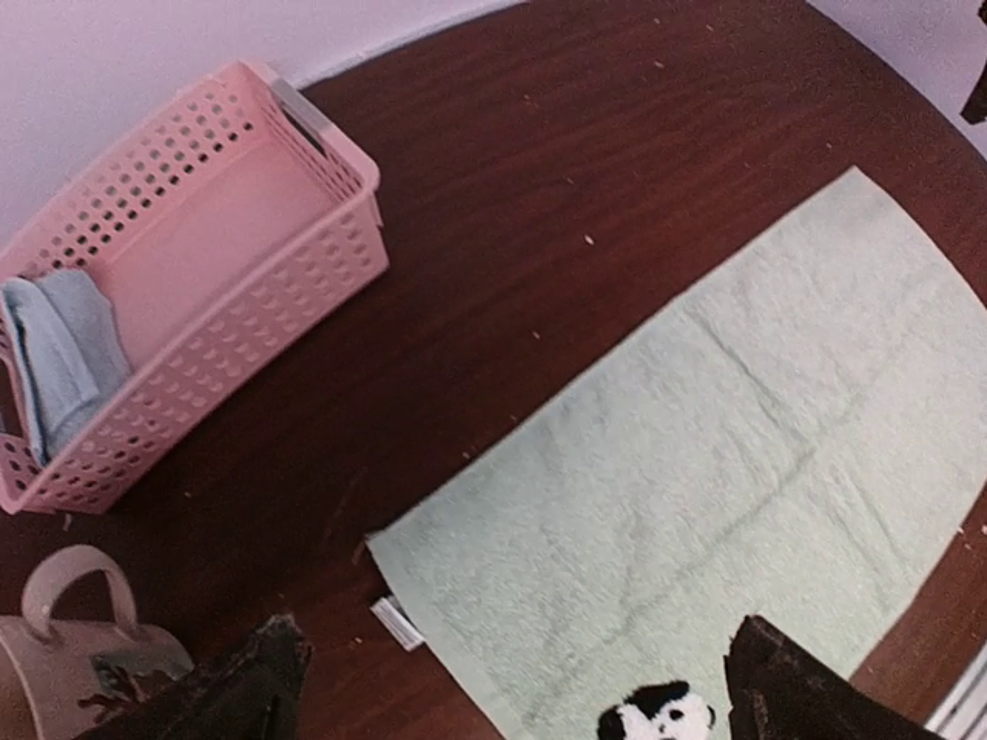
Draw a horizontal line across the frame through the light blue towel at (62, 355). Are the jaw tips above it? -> no
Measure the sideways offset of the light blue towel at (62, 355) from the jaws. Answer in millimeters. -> left by 290 mm
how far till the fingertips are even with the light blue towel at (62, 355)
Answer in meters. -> approximately 0.170 m
